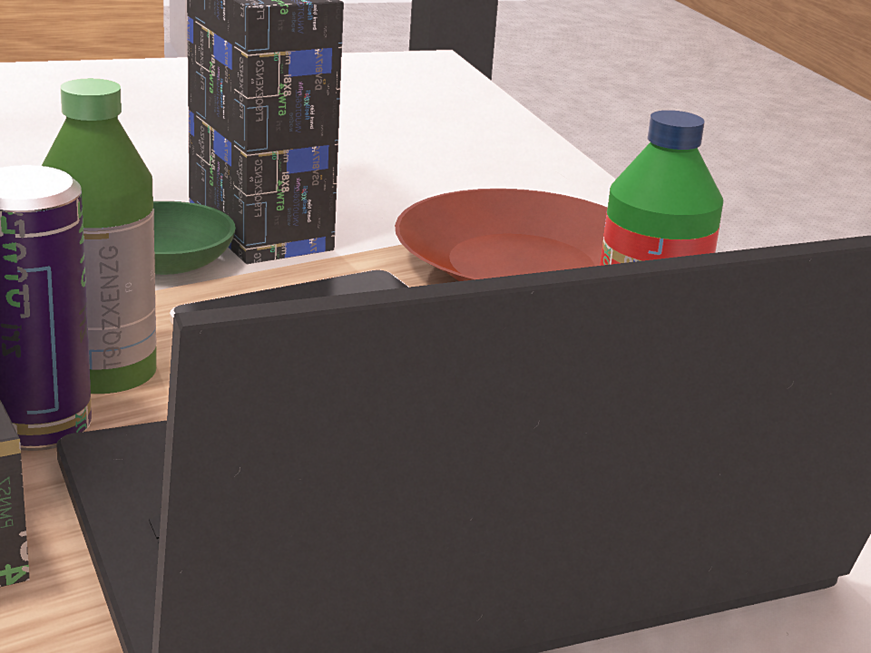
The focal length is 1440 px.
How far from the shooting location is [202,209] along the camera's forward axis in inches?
37.74

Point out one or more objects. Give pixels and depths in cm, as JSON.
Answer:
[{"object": "laptop", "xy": [493, 459], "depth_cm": 50.0}, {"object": "box", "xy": [266, 121], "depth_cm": 90.3}]

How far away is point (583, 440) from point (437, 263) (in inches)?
16.97

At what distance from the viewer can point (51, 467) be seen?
703 millimetres

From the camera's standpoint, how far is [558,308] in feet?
1.512

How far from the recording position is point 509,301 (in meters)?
0.450

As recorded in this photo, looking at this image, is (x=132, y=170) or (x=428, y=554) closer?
(x=428, y=554)

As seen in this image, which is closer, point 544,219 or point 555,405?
point 555,405

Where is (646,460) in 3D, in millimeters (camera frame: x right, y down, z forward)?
(79, 50, 534)

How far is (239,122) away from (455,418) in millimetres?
475

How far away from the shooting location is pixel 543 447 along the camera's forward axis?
19.93 inches

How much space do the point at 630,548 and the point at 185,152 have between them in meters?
0.659

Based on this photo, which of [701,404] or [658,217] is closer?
[701,404]

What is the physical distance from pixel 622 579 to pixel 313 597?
0.139 m

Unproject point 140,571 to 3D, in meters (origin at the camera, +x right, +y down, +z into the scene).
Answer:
(-0.126, 0.105, 0.612)

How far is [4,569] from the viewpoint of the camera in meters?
0.612

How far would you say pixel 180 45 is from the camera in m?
2.680

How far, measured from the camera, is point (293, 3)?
2.896ft
